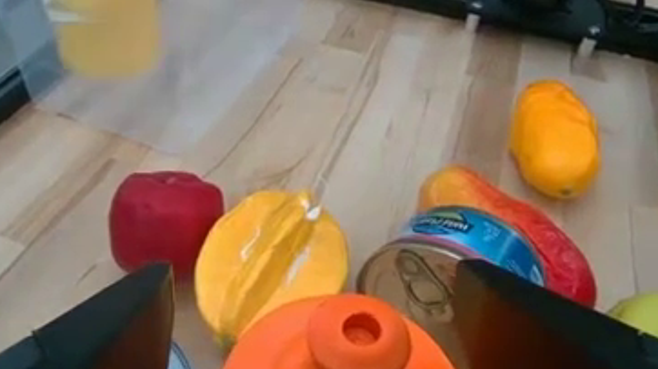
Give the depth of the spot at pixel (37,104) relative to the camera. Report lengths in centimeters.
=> 43.9 cm
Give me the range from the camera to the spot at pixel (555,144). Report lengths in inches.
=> 15.9 in
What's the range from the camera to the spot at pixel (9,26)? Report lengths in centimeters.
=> 39.1 cm
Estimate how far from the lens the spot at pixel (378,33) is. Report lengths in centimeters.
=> 57.6 cm
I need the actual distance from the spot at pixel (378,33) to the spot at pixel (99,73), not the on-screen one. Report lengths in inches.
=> 11.3 in
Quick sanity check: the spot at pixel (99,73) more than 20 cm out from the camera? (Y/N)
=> Y
